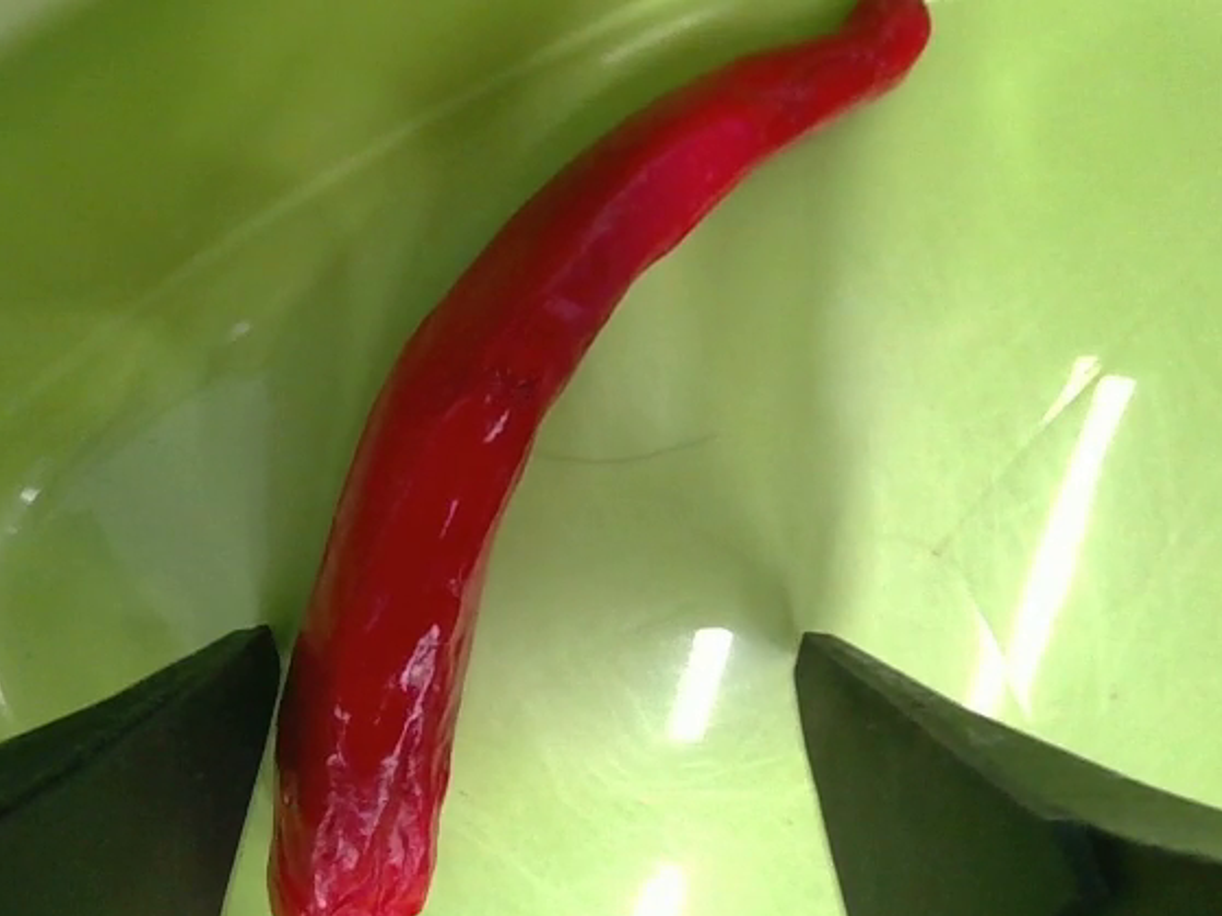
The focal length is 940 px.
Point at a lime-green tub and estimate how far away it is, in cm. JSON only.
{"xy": [1039, 394], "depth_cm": 13.8}
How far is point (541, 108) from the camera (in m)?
0.12
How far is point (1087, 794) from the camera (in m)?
0.08
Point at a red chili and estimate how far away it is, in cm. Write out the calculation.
Pixel: (457, 503)
Edge pixels: (269, 875), (746, 57)
Span in pixels = sqrt((746 - 269)^2 + (875 - 57)^2) = 947 px
Real span ≈ 13.2 cm
Distance from the camera = focal length * real span / span in pixels = 940 * 13.2 / 947 = 13.1 cm
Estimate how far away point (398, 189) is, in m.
0.12
